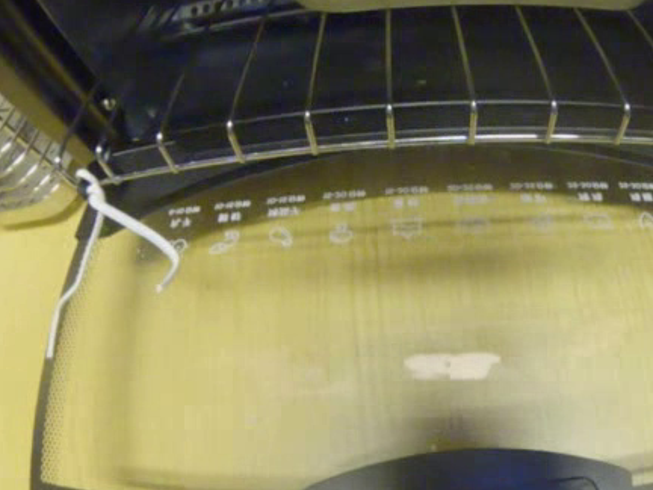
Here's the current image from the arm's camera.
<question>What is the distance between the spot at pixel <405, 369> and the spot at pixel <543, 138>, measured point to point? Give it in cm. Digits only.</question>
<answer>10.4</answer>
<question>What is the distance between the spot at pixel <100, 307> and the spot at pixel <91, 61>, measured point to point? Give it in cm. Digits only.</question>
<answer>12.2</answer>
<question>What is the distance between the spot at pixel <277, 430> and the spot at pixel <126, 198>, measured point to point? Give it in cm. Digits only.</question>
<answer>12.1</answer>
<question>Pick the nearer of the spot at pixel <100, 307> and the spot at pixel <277, 430>.</question>
<answer>spot at pixel <277, 430></answer>
